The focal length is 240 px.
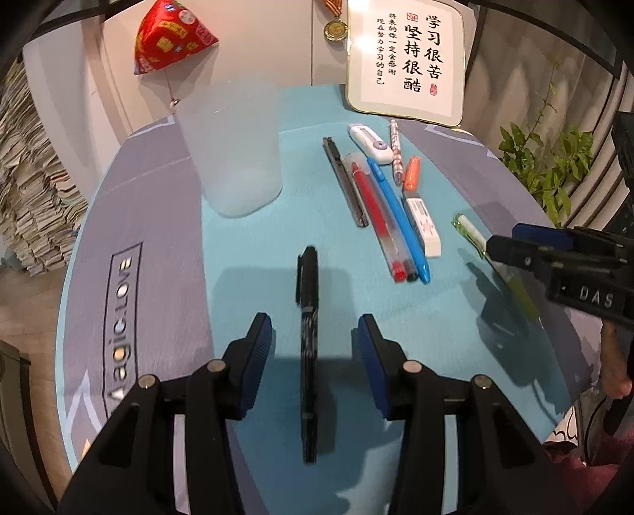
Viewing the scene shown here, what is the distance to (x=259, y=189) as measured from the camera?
0.603ft

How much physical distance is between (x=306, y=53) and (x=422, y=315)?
64.3 cm

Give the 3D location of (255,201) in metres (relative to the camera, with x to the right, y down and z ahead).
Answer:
(-0.051, -0.047, 0.189)

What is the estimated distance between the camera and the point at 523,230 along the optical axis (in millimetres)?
145

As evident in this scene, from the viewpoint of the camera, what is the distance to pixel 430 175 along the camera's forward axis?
9.18 inches

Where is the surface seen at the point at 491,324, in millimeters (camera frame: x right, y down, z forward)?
(130, 49, 144)

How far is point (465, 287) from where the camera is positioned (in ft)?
0.528

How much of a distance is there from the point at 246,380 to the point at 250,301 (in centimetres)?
8.1

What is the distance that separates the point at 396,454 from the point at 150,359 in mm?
166

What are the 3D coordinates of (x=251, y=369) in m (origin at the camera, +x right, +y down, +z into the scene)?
(-0.026, 0.042, 0.084)

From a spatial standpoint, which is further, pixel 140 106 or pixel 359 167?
pixel 140 106

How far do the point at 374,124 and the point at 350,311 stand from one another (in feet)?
0.857

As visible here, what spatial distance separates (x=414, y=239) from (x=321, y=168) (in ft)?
0.383

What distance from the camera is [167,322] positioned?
0.463 ft

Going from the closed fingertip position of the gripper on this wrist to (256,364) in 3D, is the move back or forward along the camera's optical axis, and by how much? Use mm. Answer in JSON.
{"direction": "back", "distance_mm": 40}

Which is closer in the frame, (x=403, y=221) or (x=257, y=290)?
(x=257, y=290)

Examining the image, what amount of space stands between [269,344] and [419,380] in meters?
0.073

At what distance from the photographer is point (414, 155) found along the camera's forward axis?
242mm

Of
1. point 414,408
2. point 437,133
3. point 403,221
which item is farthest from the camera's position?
point 437,133

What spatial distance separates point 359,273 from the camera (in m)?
0.167

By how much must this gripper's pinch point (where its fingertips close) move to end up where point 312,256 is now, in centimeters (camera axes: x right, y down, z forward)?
(-0.4, -3.6, 3.6)

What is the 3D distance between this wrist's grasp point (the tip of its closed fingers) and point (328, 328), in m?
0.018

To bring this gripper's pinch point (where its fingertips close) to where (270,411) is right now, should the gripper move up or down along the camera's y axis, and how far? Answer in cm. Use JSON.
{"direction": "down", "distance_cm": 5.2}

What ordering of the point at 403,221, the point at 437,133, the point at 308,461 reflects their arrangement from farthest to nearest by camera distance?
1. the point at 437,133
2. the point at 403,221
3. the point at 308,461

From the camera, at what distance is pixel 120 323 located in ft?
0.446

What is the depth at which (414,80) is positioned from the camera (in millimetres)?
272

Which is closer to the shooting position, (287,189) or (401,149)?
(287,189)
